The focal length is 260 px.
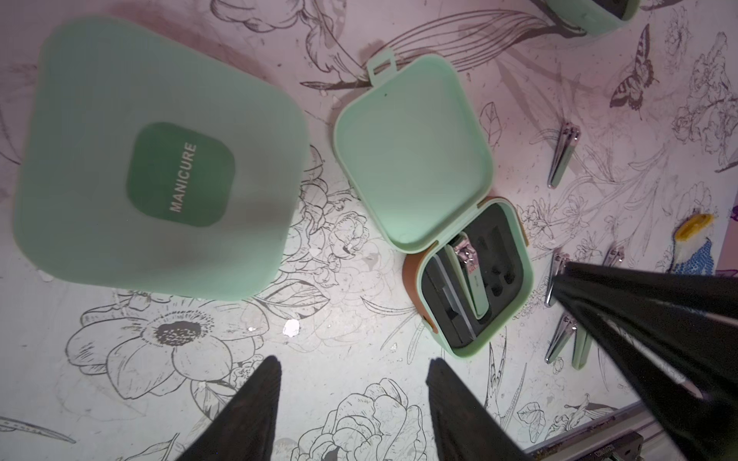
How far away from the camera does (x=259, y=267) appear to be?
13.8 cm

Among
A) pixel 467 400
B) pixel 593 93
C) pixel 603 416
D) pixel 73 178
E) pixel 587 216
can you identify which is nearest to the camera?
pixel 467 400

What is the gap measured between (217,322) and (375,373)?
12.6 centimetres

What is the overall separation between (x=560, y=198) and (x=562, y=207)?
0.033 ft

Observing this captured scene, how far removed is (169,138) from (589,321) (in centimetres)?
21.3

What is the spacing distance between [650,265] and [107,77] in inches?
22.54

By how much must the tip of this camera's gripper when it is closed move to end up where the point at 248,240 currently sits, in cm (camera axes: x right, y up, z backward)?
(-5.6, 4.4, -3.9)

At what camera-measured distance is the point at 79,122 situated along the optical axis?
0.104 meters

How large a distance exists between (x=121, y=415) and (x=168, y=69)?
179mm

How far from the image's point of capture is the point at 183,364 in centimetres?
15.7

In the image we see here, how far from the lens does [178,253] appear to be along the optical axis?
12.4 cm

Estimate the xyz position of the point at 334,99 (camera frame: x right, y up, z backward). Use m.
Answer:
(-0.014, 0.076, -0.165)

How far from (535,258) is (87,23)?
1.134 ft

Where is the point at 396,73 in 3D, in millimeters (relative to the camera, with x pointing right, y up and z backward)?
(27, 98, -177)

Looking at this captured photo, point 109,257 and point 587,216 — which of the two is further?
point 587,216

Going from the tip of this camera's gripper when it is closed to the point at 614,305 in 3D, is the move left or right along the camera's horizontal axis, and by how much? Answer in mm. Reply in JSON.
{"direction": "right", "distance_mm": 112}

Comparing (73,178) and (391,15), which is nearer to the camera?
(73,178)

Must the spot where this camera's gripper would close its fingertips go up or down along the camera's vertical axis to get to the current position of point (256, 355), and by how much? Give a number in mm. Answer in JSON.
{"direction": "down", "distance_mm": 30}

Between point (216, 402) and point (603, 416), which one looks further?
point (603, 416)

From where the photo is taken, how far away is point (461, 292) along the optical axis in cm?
21.4

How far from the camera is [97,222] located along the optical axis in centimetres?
11.1

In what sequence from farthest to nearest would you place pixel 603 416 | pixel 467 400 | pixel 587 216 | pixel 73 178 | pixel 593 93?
pixel 603 416
pixel 587 216
pixel 593 93
pixel 73 178
pixel 467 400

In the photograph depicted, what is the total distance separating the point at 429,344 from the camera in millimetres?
228

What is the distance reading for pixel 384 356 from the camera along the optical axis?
0.693ft

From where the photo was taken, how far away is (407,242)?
0.198 metres

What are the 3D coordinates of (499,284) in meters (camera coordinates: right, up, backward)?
(0.129, -0.049, -0.231)

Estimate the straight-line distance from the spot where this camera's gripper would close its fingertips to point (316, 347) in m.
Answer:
0.102
